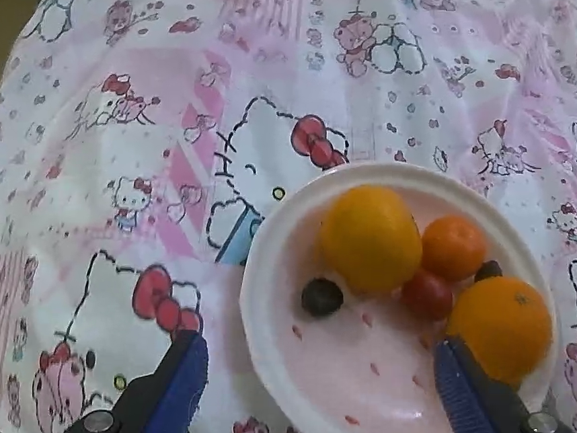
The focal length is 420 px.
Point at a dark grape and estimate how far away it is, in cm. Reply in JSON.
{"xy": [321, 298], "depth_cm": 22.9}
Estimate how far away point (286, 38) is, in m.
0.340
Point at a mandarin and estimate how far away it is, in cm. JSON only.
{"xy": [452, 248], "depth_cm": 24.4}
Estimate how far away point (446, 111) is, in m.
0.324
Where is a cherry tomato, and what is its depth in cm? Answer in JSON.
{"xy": [426, 295], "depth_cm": 23.4}
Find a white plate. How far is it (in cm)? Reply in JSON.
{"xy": [356, 395], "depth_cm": 21.8}
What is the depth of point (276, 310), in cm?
22.4
